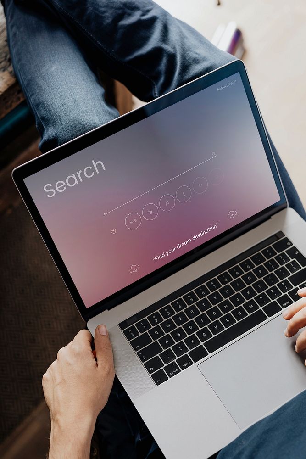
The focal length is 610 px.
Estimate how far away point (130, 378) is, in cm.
83.8
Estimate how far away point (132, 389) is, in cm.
83.1
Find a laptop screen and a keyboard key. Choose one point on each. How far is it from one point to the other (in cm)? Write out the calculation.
Laptop screen: pixel (154, 190), depth: about 84.5 cm
Keyboard key: pixel (235, 331), depth: about 85.4 cm
Difference in the image plane: about 22.8 cm
Depth difference = 85.4 - 84.5 = 0.9 cm
Distance = sqrt(difference in the image plane^2 + depth difference^2) = sqrt(22.8^2 + 0.9^2) = 22.8 cm
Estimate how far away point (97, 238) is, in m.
0.839
